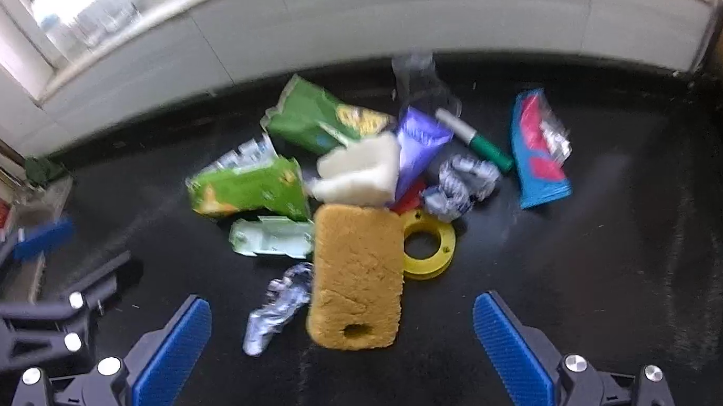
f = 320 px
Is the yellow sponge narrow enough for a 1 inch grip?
No
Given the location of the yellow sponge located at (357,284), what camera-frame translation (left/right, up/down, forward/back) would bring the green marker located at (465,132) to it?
4.4 inches to the left, 5.0 inches down, 3.2 inches back
